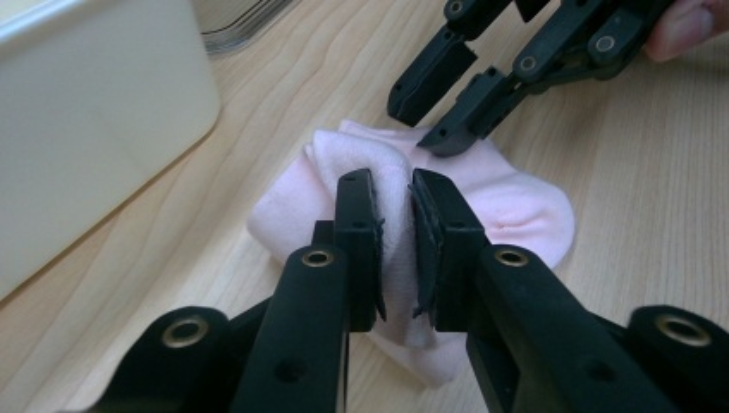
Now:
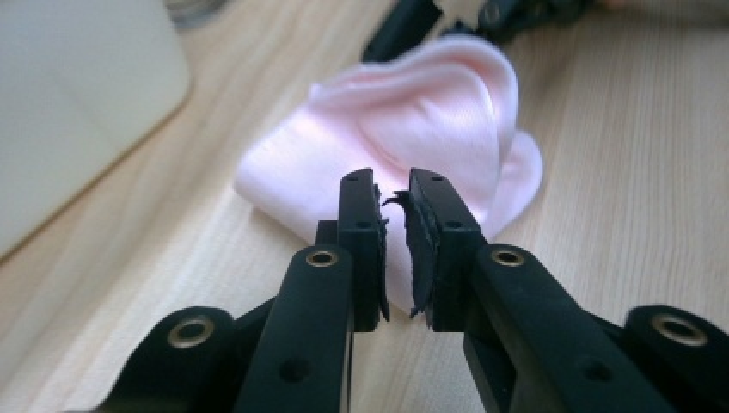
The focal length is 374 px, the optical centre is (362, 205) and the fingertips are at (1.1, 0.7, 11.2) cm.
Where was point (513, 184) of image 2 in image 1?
[543, 241]
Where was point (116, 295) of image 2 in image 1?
[135, 325]
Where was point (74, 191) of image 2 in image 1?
[101, 216]
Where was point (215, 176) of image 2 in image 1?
[239, 206]
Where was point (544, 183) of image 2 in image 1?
[574, 231]
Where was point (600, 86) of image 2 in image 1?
[634, 130]
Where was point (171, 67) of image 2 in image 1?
[202, 96]
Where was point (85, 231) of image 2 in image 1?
[108, 256]
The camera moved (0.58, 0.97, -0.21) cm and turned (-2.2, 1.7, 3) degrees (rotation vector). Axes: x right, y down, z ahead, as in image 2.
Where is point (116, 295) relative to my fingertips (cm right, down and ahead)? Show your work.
Same point in image 1: (135, 325)
Lens distortion: small
Without the rotation = (135, 325) rotated by (2.2, -1.7, -3) degrees = (129, 323)
Shift in y = 323 − 295 = 28 px
Pixels from centre = 323 − 205 = 118 px
Depth = (focal length × move down − pixels from centre × move ahead) / shift = (374 × 0.97 − 118 × (-0.21)) / 28 = (362.78 − (-24.78)) / 28 = 387.56 / 28 = 13.8 cm
Right of the camera ≈ -9.2 cm
Down from the camera ≈ 3.4 cm
Offset = (right, down, depth) − fingertips = (-9.2, 3.4, 13.8) − (1.1, 0.7, 11.2) = (-10.3, 2.7, 2.6) cm
Would the fingertips close on that exact spot? no
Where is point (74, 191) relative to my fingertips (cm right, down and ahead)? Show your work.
Same point in image 1: (101, 216)
Lens distortion: small
Without the rotation = (101, 216) rotated by (2.2, -1.7, -3) degrees = (85, 216)
Shift in y = 216 − 191 = 25 px
Pixels from centre = 216 − 205 = 11 px
Depth = (focal length × move down − pixels from centre × move ahead) / shift = (374 × 0.97 − 11 × (-0.21)) / 25 = (362.78 − (-2.31)) / 25 = 365.09 / 25 = 14.6 cm
Right of the camera ≈ -11.4 cm
Down from the camera ≈ -0.5 cm
Offset = (right, down, depth) − fingertips = (-11.4, -0.5, 14.6) − (1.1, 0.7, 11.2) = (-12.5, -1.2, 3.4) cm
Would the fingertips close on that exact spot? no
